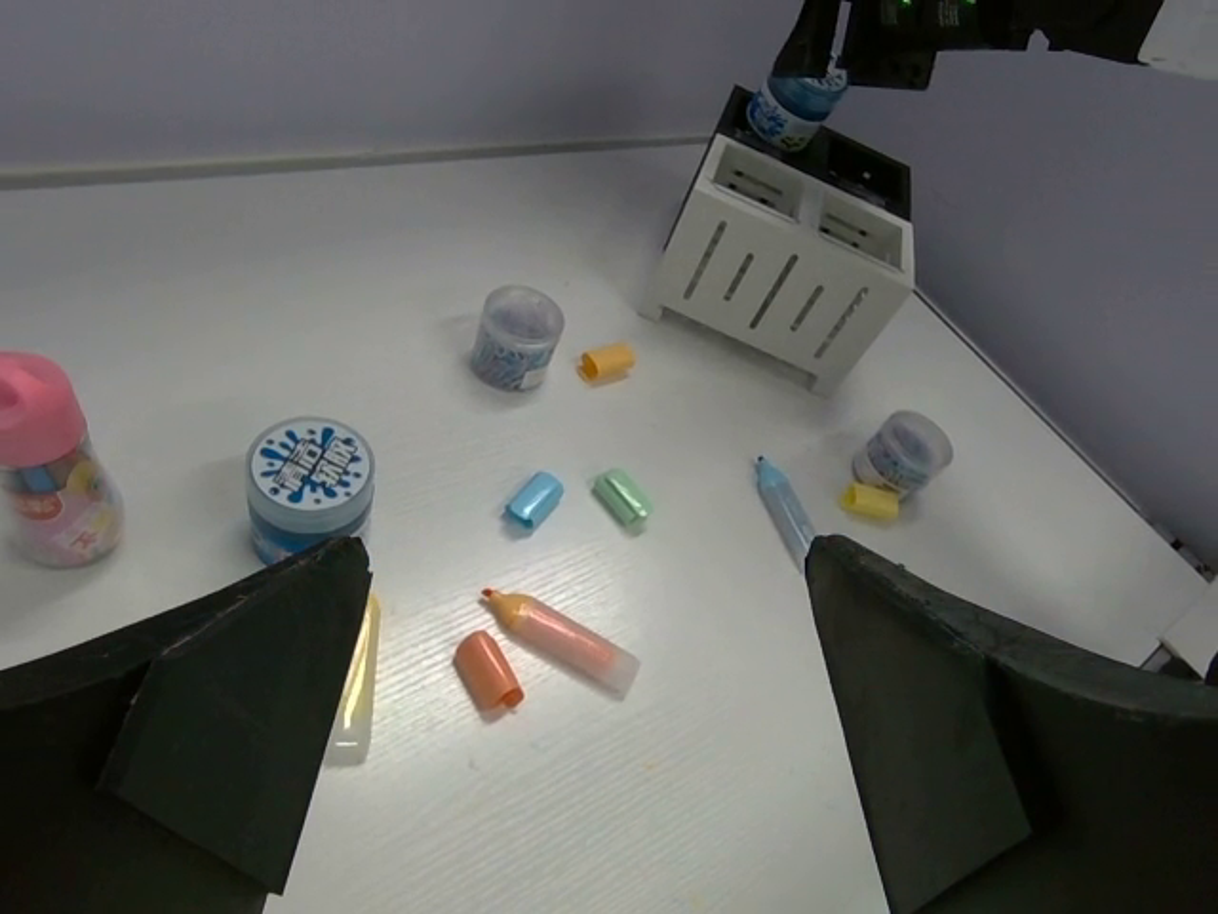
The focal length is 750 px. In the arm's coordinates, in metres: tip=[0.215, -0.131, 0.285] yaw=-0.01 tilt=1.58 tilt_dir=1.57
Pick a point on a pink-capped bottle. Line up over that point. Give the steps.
Pink-capped bottle: pixel (61, 496)
Spot straight below the gripper: (431, 855)
Gap right in the picture: about -0.193 m
Gap up in the picture: about 0.120 m
Picture right, in the arm's axes = (cos(yaw), sin(yaw)) = (cos(-0.01), sin(-0.01)) = (1.000, -0.010)
Picture up, in the arm's axes = (-sin(yaw), cos(yaw)) = (0.010, 1.000)
Move = gap right * picture right + gap up * picture up = -0.193 * (1.000, -0.010) + 0.120 * (0.010, 1.000) = (-0.192, 0.122) m
Goal = tip + move = (0.215, -0.131) + (-0.192, 0.122) = (0.023, -0.009) m
Length of the move = sqrt((-0.192)^2 + 0.122^2) = 0.227 m
Already lined up (within 0.02 m)? 0.227 >= 0.02, so no
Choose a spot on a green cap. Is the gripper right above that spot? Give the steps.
Green cap: pixel (619, 494)
Spot straight below the gripper: (431, 855)
Gap right in the picture: about 0.090 m
Gap up in the picture: about 0.227 m
Picture right, in the arm's axes = (cos(yaw), sin(yaw)) = (cos(-0.01), sin(-0.01)) = (1.000, -0.010)
Picture up, in the arm's axes = (-sin(yaw), cos(yaw)) = (0.010, 1.000)
Move = gap right * picture right + gap up * picture up = 0.090 * (1.000, -0.010) + 0.227 * (0.010, 1.000) = (0.092, 0.226) m
Goal = tip + move = (0.215, -0.131) + (0.092, 0.226) = (0.307, 0.095) m
Length of the move = sqrt(0.092^2 + 0.226^2) = 0.244 m
Lined up (within 0.02 m)? 0.244 >= 0.02, so no
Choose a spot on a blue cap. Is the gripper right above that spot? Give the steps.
Blue cap: pixel (539, 496)
Spot straight below the gripper: (431, 855)
Gap right in the picture: about 0.035 m
Gap up in the picture: about 0.211 m
Picture right, in the arm's axes = (cos(yaw), sin(yaw)) = (cos(-0.01), sin(-0.01)) = (1.000, -0.010)
Picture up, in the arm's axes = (-sin(yaw), cos(yaw)) = (0.010, 1.000)
Move = gap right * picture right + gap up * picture up = 0.035 * (1.000, -0.010) + 0.211 * (0.010, 1.000) = (0.037, 0.211) m
Goal = tip + move = (0.215, -0.131) + (0.037, 0.211) = (0.252, 0.080) m
Length of the move = sqrt(0.037^2 + 0.211^2) = 0.214 m
Lined up (within 0.02 m)? 0.214 >= 0.02, so no
